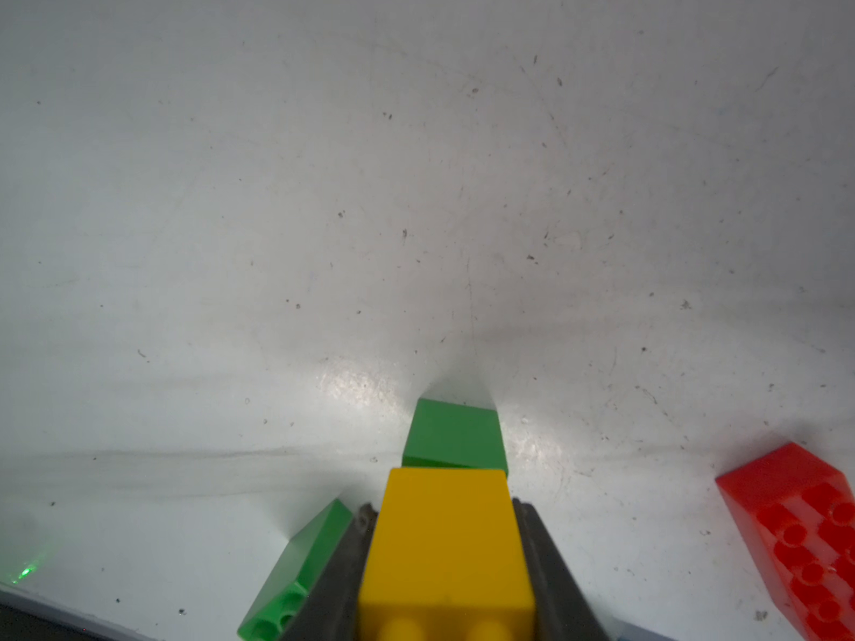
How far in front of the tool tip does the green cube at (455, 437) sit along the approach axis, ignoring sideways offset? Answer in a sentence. Moving straight along its axis, the tool tip reaches the level of the green cube at (455, 437) after 3.0 cm.
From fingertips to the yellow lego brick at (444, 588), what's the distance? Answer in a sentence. The distance from the fingertips to the yellow lego brick at (444, 588) is 3.0 cm.
